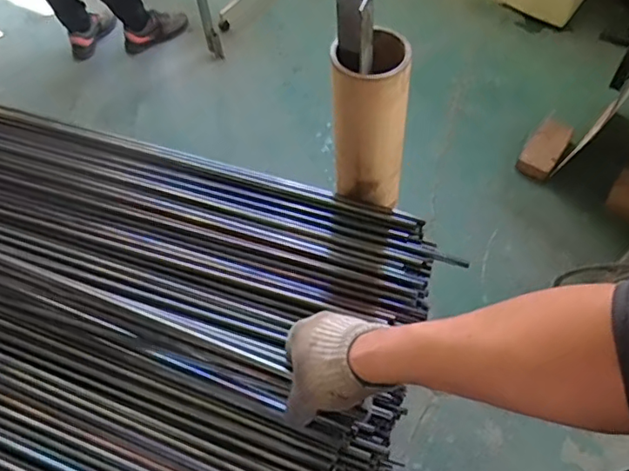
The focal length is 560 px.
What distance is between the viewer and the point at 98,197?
2.598 feet

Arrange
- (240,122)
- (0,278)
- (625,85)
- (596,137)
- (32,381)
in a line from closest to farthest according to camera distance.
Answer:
(32,381)
(0,278)
(625,85)
(596,137)
(240,122)

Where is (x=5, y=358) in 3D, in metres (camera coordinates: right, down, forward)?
(-0.370, 0.148, 0.680)

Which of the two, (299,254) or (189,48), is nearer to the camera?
(299,254)

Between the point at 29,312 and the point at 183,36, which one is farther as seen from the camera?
the point at 183,36

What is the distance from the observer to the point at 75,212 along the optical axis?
2.570 feet

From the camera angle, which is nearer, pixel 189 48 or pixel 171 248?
pixel 171 248

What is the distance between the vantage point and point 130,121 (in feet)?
6.754

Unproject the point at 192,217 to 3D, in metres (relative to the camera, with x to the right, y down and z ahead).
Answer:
(-0.164, -0.024, 0.758)

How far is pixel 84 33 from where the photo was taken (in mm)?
2315

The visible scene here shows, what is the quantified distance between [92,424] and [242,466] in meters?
0.180

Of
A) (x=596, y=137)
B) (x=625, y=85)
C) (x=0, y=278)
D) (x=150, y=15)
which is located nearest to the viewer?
(x=0, y=278)

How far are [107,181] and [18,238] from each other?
13.8 cm

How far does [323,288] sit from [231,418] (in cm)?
18.5

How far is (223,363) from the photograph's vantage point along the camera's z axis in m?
0.645

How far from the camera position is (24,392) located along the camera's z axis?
655mm

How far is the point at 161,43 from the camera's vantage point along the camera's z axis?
2.354 m

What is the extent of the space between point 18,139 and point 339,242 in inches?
20.68

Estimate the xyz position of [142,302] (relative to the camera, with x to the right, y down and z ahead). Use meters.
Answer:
(-0.216, 0.085, 0.706)

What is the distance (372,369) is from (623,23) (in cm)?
252.1

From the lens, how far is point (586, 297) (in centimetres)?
37.9

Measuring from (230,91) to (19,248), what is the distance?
152.6 centimetres

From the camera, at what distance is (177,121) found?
6.685 feet
